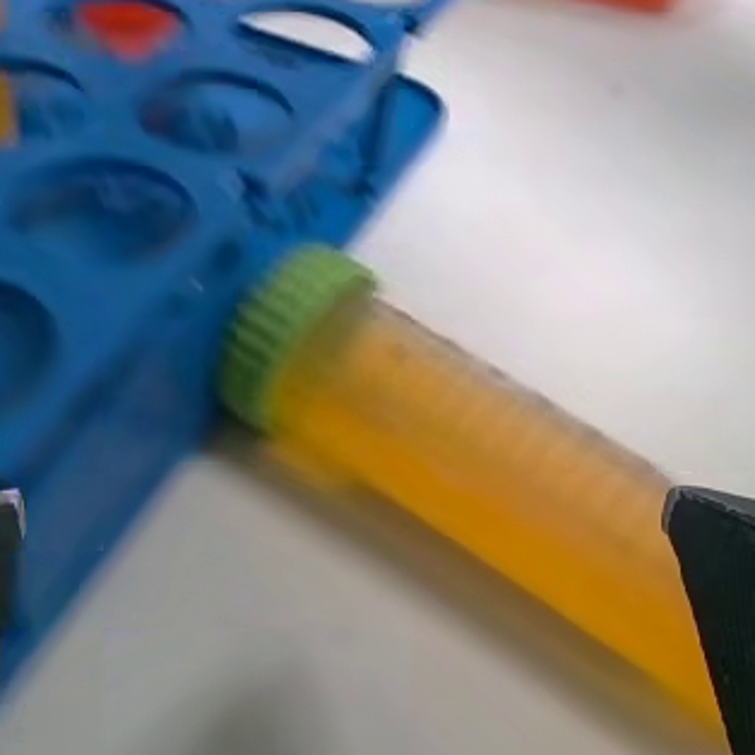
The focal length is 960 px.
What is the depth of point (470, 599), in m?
0.158
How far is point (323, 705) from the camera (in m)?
0.144
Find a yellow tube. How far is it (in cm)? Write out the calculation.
Location: (357, 388)
Edge pixels: (461, 544), (555, 407)
Size in pixels = √((555 - 461)² + (544 - 407)²) = 166 px
Real size ≈ 2.7 cm
Distance from the camera = focal length × real size / size in pixels = 960 × 2.7 / 166 = 15.6 cm
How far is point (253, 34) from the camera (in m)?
0.195
